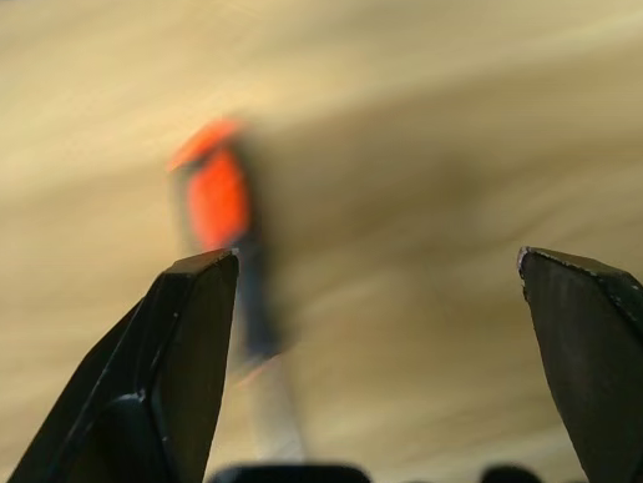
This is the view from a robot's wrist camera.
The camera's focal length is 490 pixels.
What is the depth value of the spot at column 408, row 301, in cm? Roughly 17.9 centimeters.
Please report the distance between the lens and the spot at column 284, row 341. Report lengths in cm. Roughly 18.8 centimeters.
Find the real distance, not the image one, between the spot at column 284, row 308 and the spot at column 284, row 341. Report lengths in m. Roughly 0.012 meters.
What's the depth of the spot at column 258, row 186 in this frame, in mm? Roughly 201 millimeters.
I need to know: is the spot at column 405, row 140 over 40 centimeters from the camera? No.
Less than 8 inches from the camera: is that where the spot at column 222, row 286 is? Yes.
